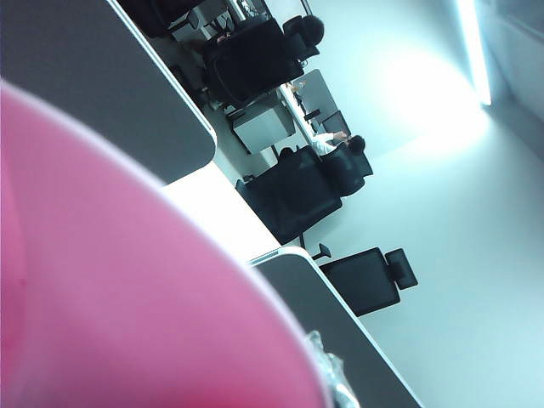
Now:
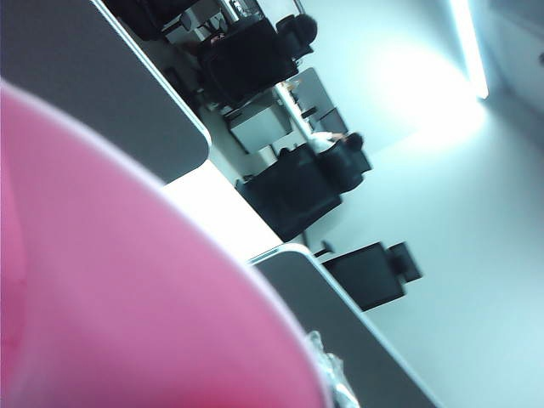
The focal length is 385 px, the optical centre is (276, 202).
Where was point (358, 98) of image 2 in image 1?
[362, 101]
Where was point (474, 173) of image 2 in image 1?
[475, 181]
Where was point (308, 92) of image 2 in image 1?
[312, 94]
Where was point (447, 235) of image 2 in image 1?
[446, 241]
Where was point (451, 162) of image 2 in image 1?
[453, 169]
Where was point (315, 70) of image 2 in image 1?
[321, 71]
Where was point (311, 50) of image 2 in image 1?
[317, 52]
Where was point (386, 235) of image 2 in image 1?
[383, 241]
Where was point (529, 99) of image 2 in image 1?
[532, 108]
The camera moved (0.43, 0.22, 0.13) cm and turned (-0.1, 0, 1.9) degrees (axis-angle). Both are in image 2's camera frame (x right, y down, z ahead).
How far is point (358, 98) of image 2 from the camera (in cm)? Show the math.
Match in image 1: (362, 101)
Lens distortion: small
Without the rotation = (362, 101) rotated by (0.1, 0, -1.9) degrees = (359, 97)
Shift in x = 359 − 358 = 1 px, too small to triangulate
Estimated depth ≈ 505.5 cm
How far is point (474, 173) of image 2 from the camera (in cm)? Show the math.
Match in image 1: (475, 181)
Lens distortion: small
Without the rotation = (475, 181) rotated by (0.1, 0, -1.9) degrees = (474, 174)
Shift in y = 174 − 173 = 1 px, too small to triangulate
Estimated depth ≈ 405.1 cm
